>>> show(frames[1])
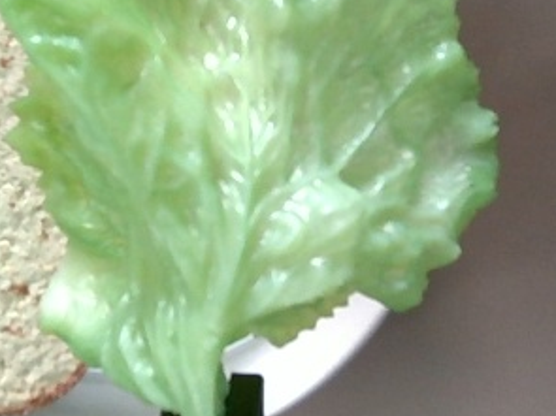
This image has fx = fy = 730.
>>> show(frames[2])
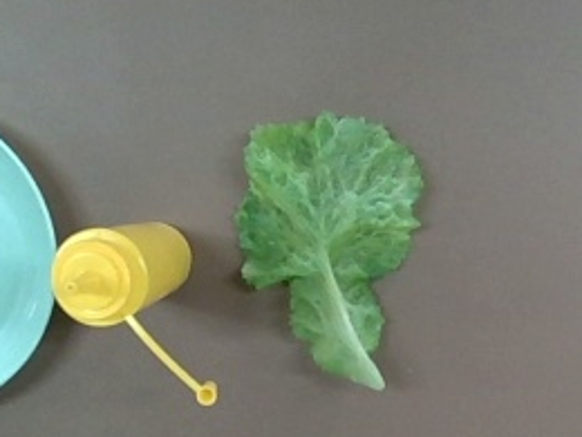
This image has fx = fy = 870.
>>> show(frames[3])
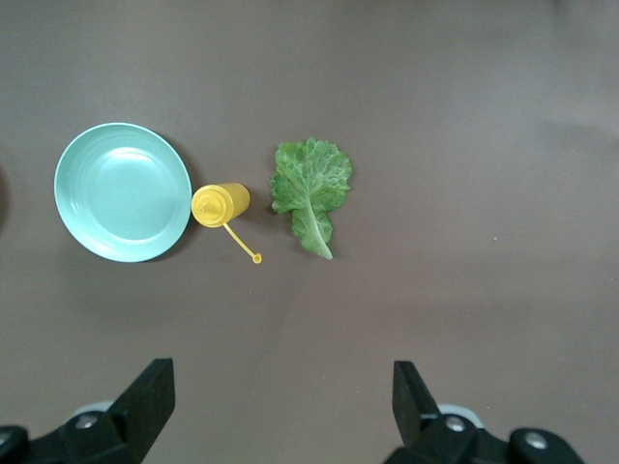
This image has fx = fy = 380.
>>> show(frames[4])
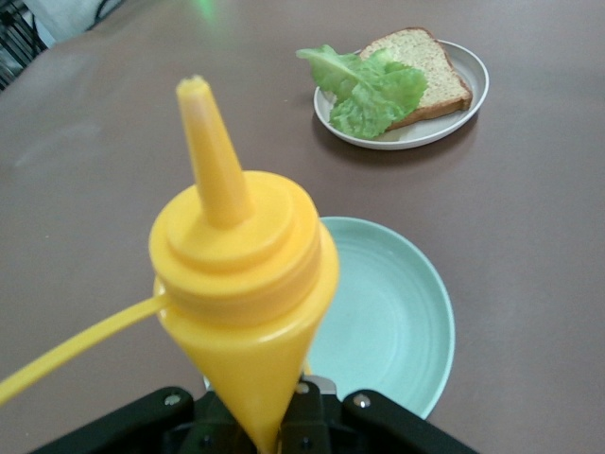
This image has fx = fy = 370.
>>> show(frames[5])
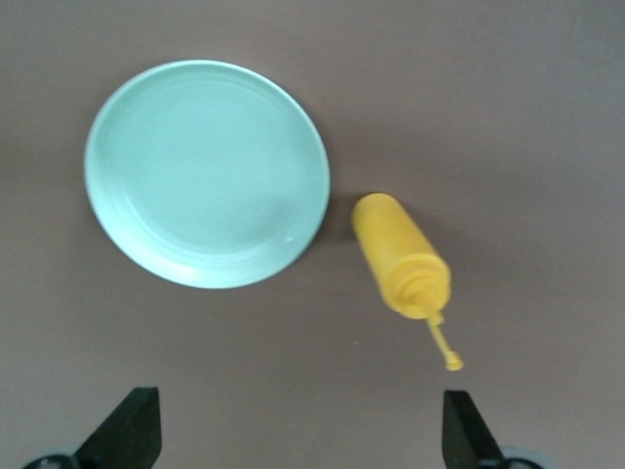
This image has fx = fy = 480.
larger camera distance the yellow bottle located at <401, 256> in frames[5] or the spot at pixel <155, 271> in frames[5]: The spot at pixel <155, 271> in frames[5]
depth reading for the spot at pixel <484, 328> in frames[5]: 517mm
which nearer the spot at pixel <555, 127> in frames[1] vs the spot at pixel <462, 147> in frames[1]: The spot at pixel <462, 147> in frames[1]
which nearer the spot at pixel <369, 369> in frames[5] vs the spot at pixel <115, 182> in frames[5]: The spot at pixel <115, 182> in frames[5]
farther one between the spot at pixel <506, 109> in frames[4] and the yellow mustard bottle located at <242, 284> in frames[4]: The spot at pixel <506, 109> in frames[4]
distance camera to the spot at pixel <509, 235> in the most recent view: 472mm
